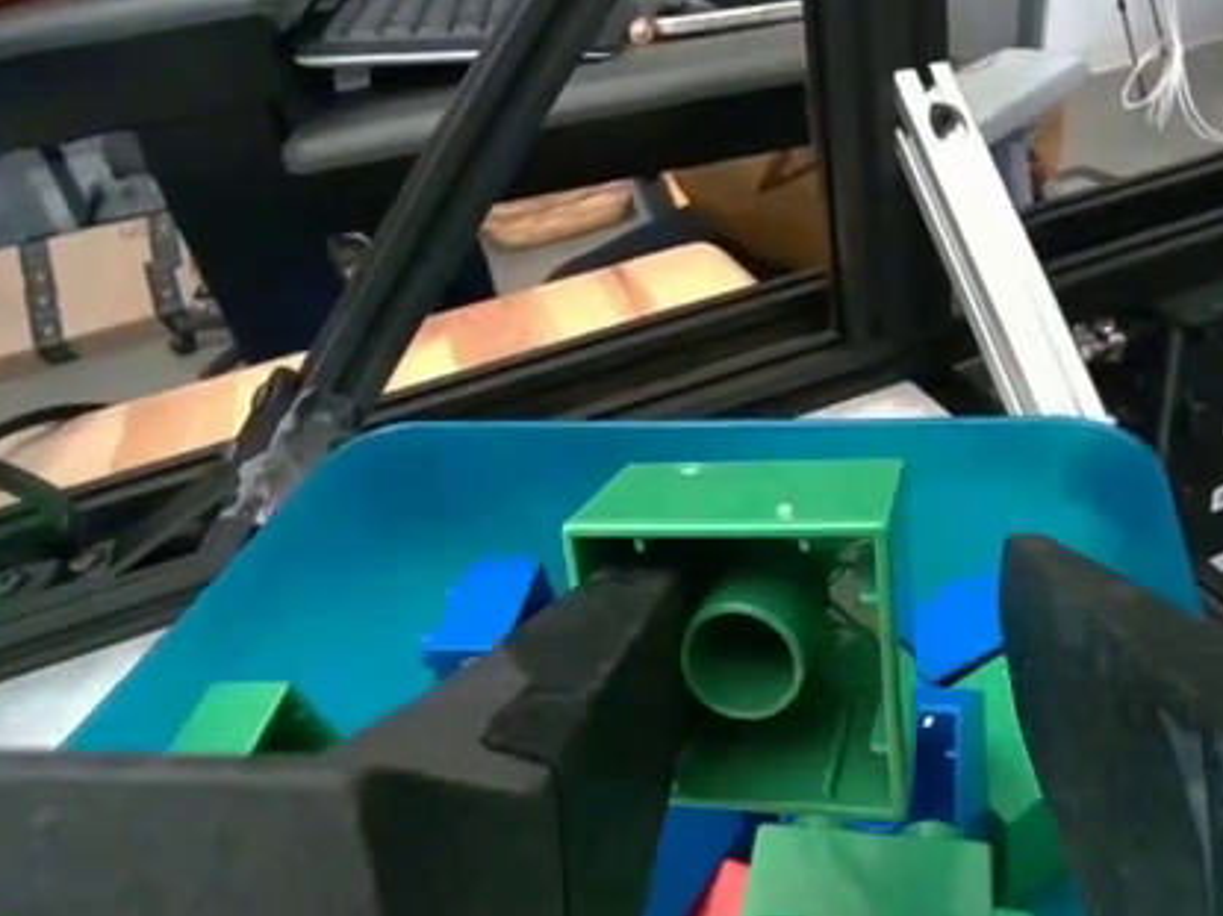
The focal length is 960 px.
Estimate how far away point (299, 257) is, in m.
0.549
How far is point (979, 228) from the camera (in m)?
0.281
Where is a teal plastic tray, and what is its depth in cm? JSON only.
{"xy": [437, 496], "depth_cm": 23.2}
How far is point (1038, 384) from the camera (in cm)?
27.1
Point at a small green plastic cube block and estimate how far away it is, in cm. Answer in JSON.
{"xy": [841, 882], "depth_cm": 12.5}
